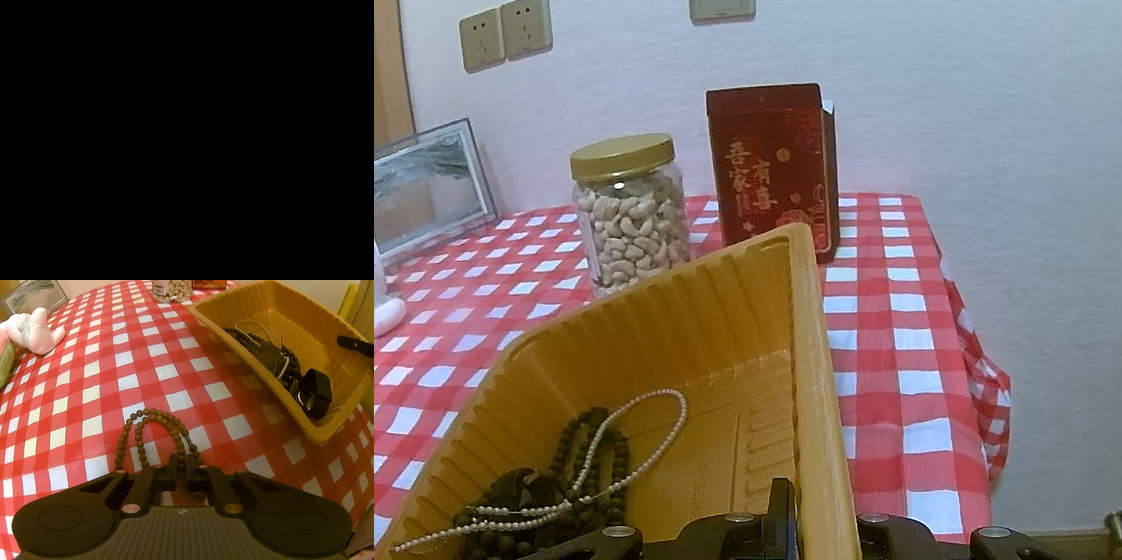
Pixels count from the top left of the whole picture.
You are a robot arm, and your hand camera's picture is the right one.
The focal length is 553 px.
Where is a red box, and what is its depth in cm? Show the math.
Location: (770, 168)
Edge pixels: (714, 179), (836, 171)
Span in pixels = √((836 − 714)² + (179 − 171)²) = 122 px
Actual span ≈ 11.1 cm
Distance = focal length × actual span ÷ span in pixels = 553 × 11.1 ÷ 122 = 50.3 cm
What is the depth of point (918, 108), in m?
0.633
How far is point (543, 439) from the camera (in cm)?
27.6
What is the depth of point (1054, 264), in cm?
72.0
